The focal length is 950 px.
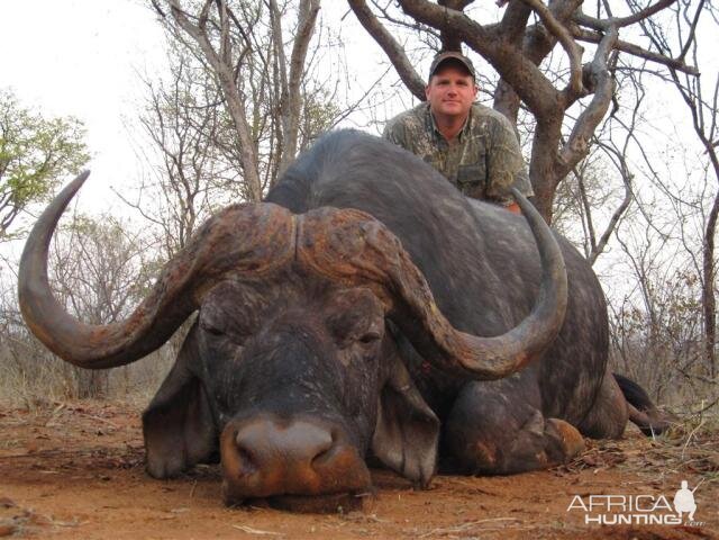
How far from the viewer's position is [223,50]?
7.89 metres

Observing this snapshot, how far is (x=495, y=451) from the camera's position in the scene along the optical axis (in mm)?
3930

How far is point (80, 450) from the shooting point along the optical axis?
15.6ft

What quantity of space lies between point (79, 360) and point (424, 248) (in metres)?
1.56

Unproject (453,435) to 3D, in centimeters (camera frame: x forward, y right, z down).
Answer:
(395, 39, 69)

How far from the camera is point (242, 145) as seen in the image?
7.61 m

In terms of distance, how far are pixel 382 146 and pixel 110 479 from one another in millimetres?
2051

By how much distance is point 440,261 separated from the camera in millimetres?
4273

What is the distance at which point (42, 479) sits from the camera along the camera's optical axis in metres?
3.69

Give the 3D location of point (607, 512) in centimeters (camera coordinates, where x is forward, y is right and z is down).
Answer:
(303, 79, 77)

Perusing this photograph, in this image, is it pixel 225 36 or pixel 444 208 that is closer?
pixel 444 208

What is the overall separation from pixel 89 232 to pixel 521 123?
21.2 ft

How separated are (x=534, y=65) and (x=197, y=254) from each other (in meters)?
5.91

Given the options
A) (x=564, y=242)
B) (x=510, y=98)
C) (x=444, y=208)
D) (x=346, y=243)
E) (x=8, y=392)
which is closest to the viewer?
(x=346, y=243)

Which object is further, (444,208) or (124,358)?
(444,208)

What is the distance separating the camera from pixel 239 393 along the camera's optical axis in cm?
315

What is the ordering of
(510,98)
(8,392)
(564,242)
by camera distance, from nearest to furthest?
(564,242), (8,392), (510,98)

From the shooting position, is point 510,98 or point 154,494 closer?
point 154,494

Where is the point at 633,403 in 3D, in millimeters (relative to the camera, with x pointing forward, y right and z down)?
(6398, 1847, 899)

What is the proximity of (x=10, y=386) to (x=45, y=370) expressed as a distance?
2.01 ft

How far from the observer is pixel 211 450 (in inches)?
149

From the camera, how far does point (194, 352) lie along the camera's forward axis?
146 inches

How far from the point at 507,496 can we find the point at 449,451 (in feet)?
1.87
